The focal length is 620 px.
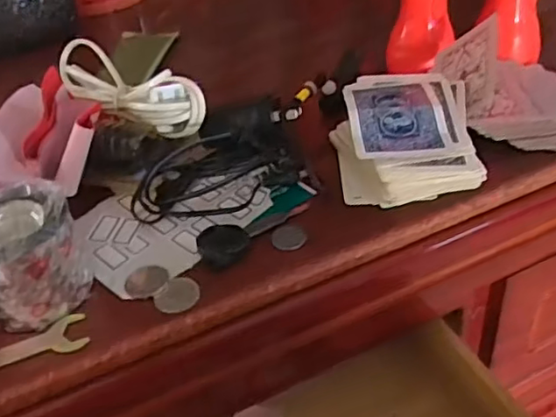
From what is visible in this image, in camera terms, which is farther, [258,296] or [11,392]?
[258,296]

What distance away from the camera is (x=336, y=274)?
0.346 m

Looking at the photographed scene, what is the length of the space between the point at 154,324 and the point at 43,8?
39.6 centimetres

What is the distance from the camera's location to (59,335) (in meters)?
0.315

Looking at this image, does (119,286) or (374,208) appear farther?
(374,208)

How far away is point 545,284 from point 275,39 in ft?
2.226

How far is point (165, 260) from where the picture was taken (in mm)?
352

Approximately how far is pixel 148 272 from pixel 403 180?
0.153m

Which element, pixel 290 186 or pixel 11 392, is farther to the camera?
pixel 290 186

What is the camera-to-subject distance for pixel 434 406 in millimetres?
509

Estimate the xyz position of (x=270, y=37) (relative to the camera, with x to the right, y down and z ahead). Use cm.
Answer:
(-1.5, -31.8, 114.4)

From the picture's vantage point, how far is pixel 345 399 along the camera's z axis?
1.729 feet

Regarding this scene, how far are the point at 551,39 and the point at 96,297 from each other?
137.4 cm

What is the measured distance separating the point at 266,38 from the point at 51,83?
0.783 metres

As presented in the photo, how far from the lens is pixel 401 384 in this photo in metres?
0.522

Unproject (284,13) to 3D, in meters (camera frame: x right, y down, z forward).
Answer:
(0.011, -0.354, 1.117)

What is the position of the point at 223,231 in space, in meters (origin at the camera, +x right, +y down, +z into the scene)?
(-0.032, 0.014, 0.360)

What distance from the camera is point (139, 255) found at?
14.10 inches

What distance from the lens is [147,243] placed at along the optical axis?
365 mm

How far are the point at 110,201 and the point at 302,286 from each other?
14.4 cm

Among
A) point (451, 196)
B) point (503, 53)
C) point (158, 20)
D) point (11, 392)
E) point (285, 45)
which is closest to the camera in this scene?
point (11, 392)

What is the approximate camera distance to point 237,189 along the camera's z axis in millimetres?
391

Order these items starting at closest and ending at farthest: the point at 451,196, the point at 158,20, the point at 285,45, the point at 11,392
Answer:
the point at 11,392
the point at 451,196
the point at 158,20
the point at 285,45
